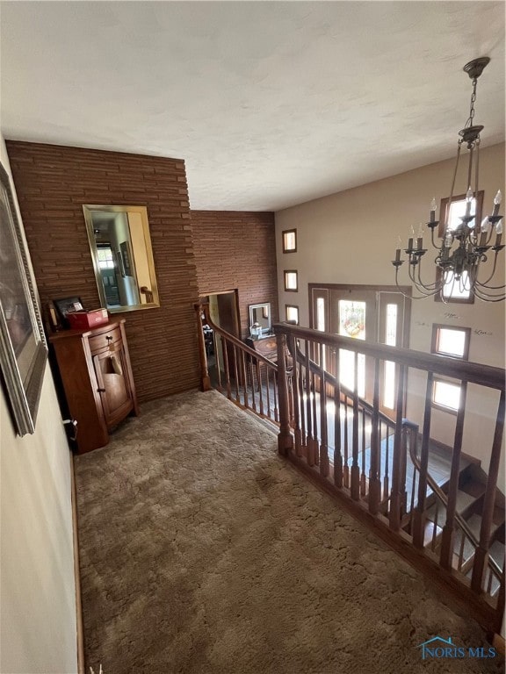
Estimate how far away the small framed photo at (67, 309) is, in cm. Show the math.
Opposite edges: (57, 298), (67, 326)
Real size ≈ 26.2 cm
Size in the image = √((67 − 57)² + (326 − 298)²) = 30 px
Focal length ≈ 290 px
Depth = focal length × real size / size in the image = 290 × 26.2 / 30 = 253.3 cm
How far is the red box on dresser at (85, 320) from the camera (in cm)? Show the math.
Opposite edges: (67, 322), (108, 316)
Real size ≈ 34.6 cm
Size in the image = √((108 − 67)² + (322 − 316)²) = 41 px
Depth = focal length × real size / size in the image = 290 × 34.6 / 41 = 244.7 cm
